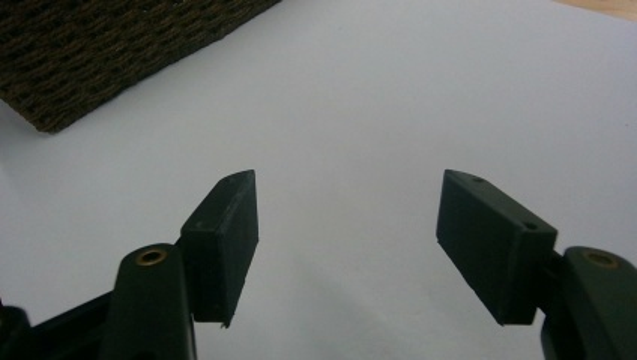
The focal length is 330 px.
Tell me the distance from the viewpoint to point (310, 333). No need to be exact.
18 centimetres
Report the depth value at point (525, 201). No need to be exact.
20 centimetres
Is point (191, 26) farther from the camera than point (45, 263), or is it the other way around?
point (191, 26)
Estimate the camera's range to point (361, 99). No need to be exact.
27 centimetres
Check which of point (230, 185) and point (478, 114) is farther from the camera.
point (478, 114)
